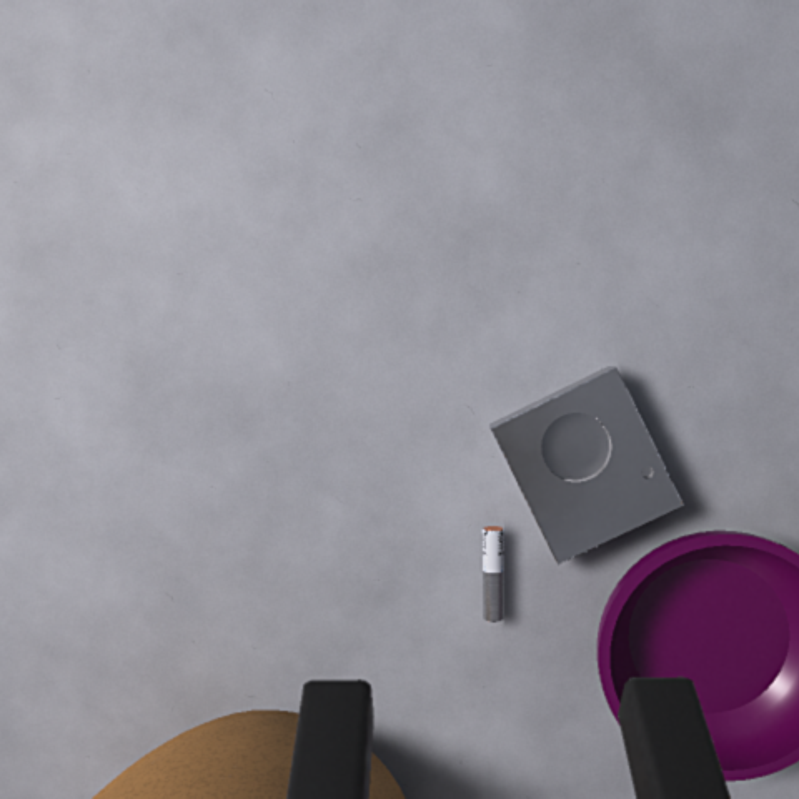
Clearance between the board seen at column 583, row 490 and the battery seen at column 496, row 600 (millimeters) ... 16
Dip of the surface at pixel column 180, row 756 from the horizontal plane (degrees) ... 85
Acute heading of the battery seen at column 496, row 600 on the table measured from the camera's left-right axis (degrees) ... 89
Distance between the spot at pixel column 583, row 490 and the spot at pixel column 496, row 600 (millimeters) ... 68
